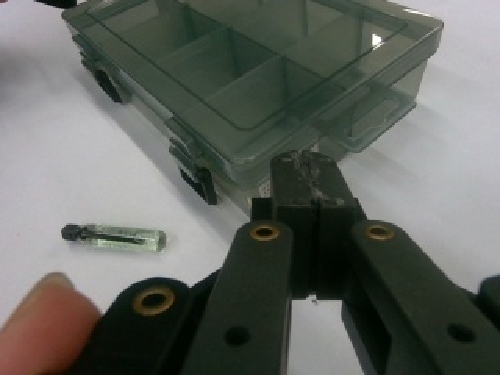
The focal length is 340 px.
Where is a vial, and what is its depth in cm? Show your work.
Pixel: (117, 236)
Edges: (61, 232), (164, 242)
Apparent size = sqrt((164 - 61)**2 + (242 - 232)**2) = 103 px
Real size ~ 5.2 cm
Depth = focal length * real size / apparent size = 340 * 5.2 / 103 = 17.2 cm
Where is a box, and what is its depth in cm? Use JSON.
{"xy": [258, 71], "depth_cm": 16.9}
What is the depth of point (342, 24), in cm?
19.1
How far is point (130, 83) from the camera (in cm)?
17.8
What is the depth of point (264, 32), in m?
0.193
